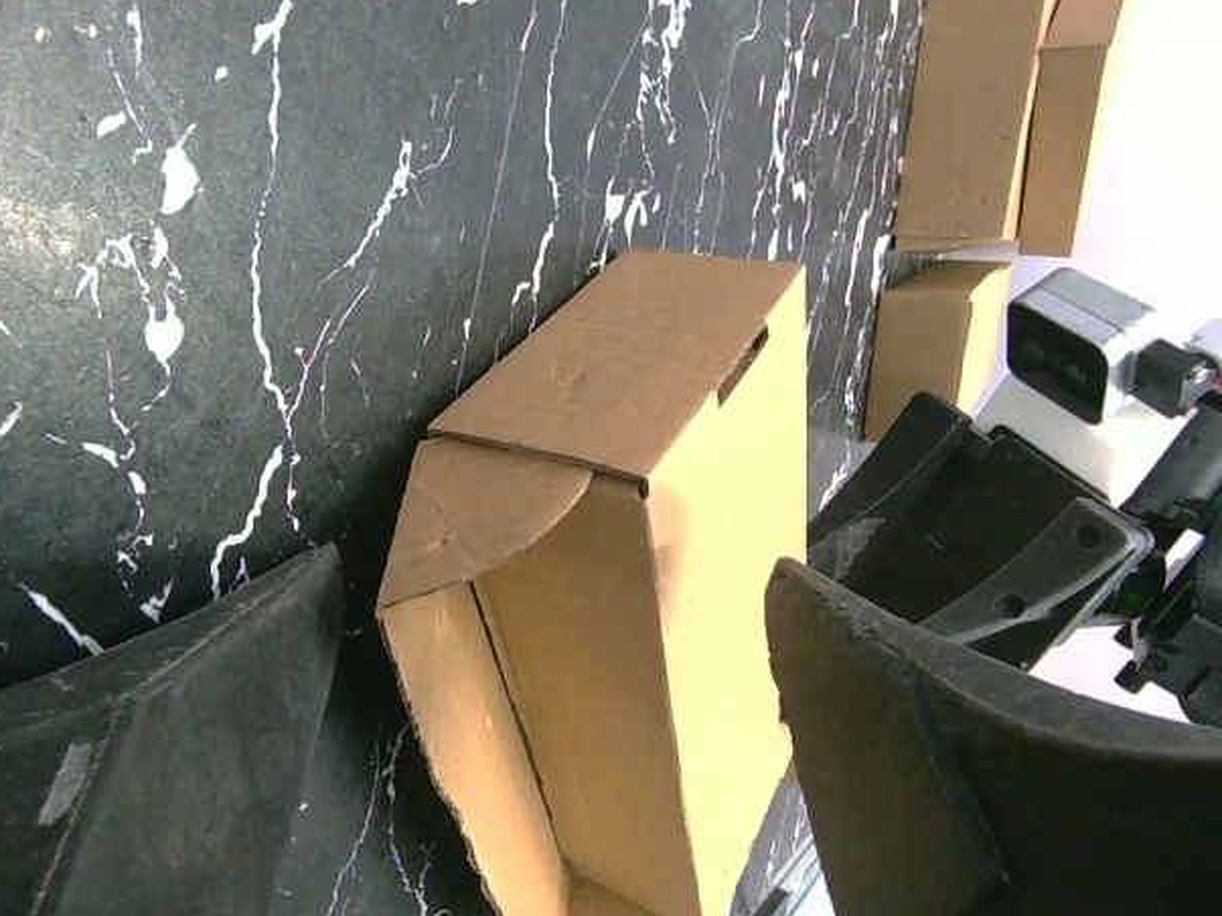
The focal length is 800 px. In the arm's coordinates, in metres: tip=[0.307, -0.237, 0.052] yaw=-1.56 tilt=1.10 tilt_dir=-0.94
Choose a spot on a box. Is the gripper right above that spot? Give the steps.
Box: pixel (635, 444)
Where the gripper would land: (403, 529)
Offset right in the image ≈ 0.012 m
Offset up in the image ≈ 0.023 m
Image right, in the arm's axes = (cos(yaw), sin(yaw)) = (cos(-1.56), sin(-1.56)) = (0.011, -1.000)
Image up, in the arm's axes = (-sin(yaw), cos(yaw)) = (1.000, 0.011)
Move = offset right * image right + offset up * image up = 0.012 * (0.011, -1.000) + 0.023 * (1.000, 0.011) = (0.023, -0.012) m
Target = tip + move = (0.307, -0.237) + (0.023, -0.012) = (0.330, -0.249) m
Length of the move = sqrt(0.023^2 + (-0.012)^2) = 0.026 m
Lined up (within 0.02 m)? 0.026 >= 0.02, so no
